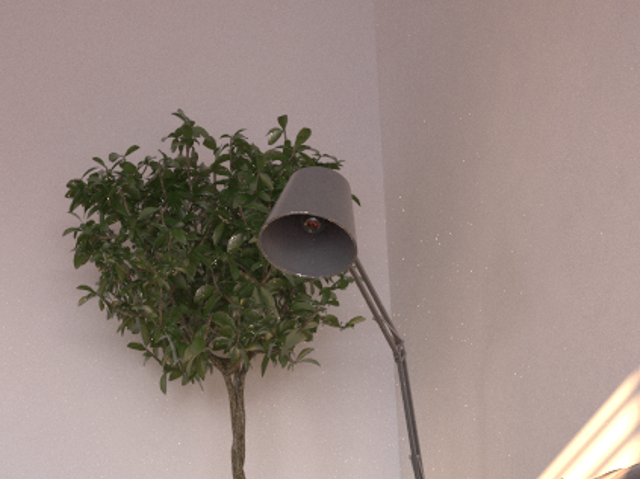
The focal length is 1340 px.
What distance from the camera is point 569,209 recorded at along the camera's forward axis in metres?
2.88

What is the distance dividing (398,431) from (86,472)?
932 millimetres

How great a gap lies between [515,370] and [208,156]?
1.31m

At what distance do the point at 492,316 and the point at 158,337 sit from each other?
83 cm

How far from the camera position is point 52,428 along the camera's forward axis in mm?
3731

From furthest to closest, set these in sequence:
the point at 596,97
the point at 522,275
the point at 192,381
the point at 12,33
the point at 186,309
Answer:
the point at 12,33 > the point at 192,381 > the point at 186,309 > the point at 522,275 > the point at 596,97

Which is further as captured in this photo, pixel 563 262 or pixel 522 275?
pixel 522 275

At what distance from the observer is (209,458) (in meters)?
3.82

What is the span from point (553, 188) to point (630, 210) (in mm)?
358

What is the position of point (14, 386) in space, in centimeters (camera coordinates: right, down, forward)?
(-86, 41, 373)

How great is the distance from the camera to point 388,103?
411 centimetres

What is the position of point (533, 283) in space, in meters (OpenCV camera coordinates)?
(0.48, 0.10, 3.06)

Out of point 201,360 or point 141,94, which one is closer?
point 201,360

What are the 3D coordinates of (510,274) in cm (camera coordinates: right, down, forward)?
(45, 8, 318)

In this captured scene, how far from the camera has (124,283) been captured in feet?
11.9

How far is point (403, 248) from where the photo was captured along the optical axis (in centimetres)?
396

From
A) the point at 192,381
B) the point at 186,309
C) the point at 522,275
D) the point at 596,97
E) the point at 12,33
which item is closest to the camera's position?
the point at 596,97

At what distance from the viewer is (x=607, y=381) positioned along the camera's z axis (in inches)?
106

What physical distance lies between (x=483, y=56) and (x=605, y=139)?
28.0 inches

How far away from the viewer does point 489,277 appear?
331 cm

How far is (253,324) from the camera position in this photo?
10.8 feet

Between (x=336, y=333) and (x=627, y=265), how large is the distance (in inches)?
58.9

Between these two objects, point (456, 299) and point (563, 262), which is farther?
point (456, 299)
